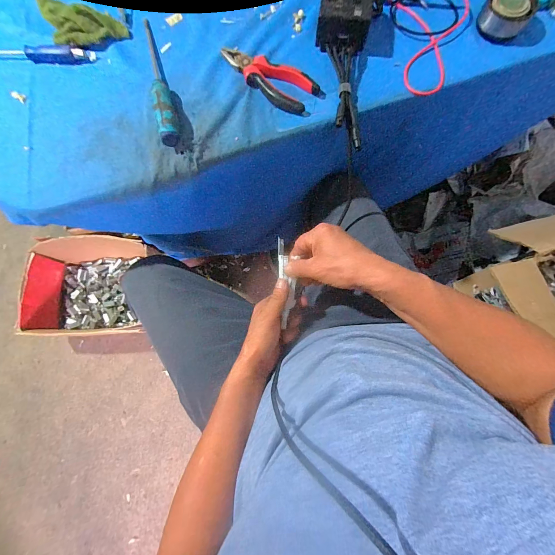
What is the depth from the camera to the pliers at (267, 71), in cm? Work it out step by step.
Opposite edges: (222, 48), (307, 115)
True size parallel to the image plane ~ 15.8 cm
Size in the image = sqrt((307 - 222)**2 + (115 - 48)**2) = 108 px
Focal length ~ 280 px
Distance = focal length * true size / size in the image = 280 * 15.8 / 108 = 41.0 cm
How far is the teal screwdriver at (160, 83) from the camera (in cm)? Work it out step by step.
Opposite edges: (144, 19), (173, 148)
True size parallel to the image plane ~ 19.3 cm
Size in the image = sqrt((173 - 144)**2 + (148 - 19)**2) = 132 px
Distance = focal length * true size / size in the image = 280 * 19.3 / 132 = 40.9 cm
